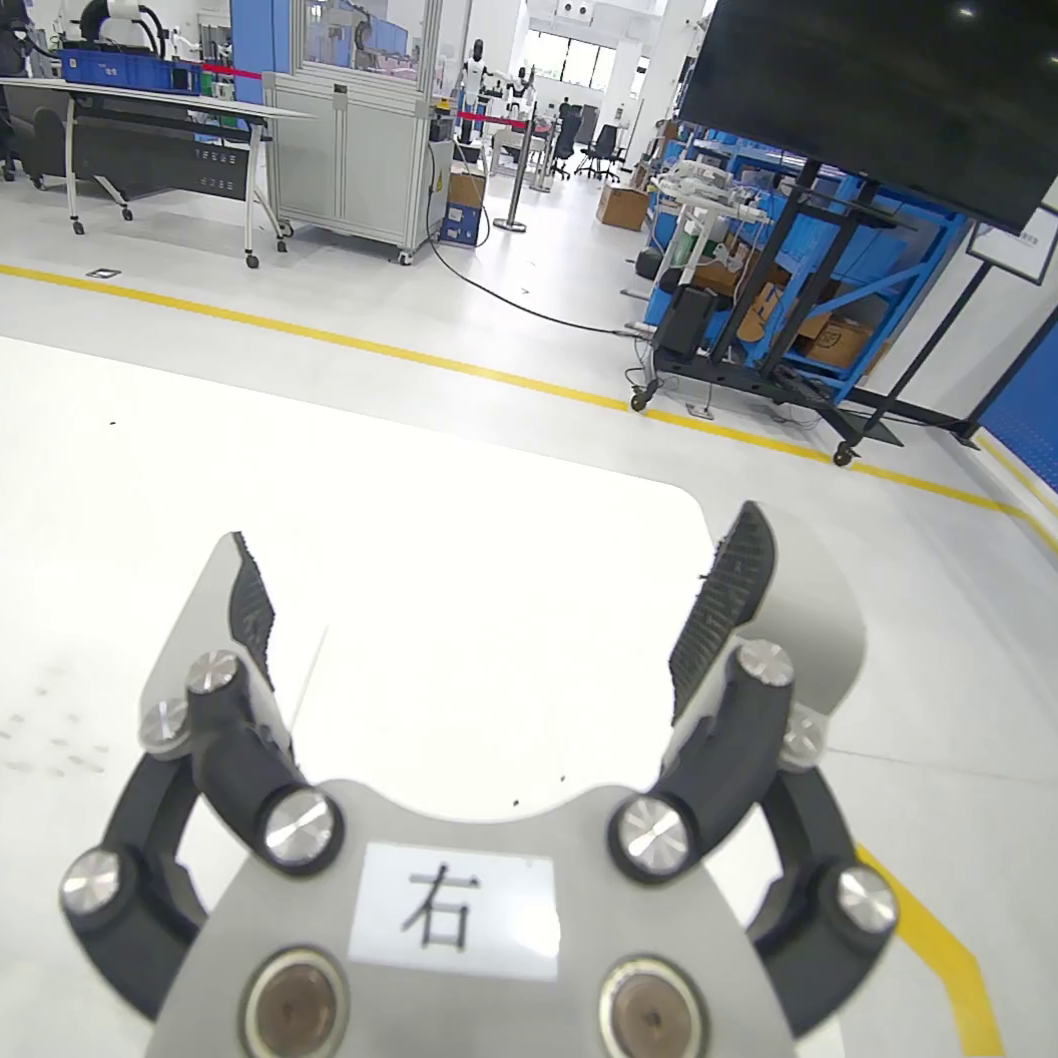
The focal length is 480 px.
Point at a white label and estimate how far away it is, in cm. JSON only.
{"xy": [432, 909], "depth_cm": 5.0}
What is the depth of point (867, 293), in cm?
215.4
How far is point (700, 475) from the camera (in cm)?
182.4
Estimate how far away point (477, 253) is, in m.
3.489
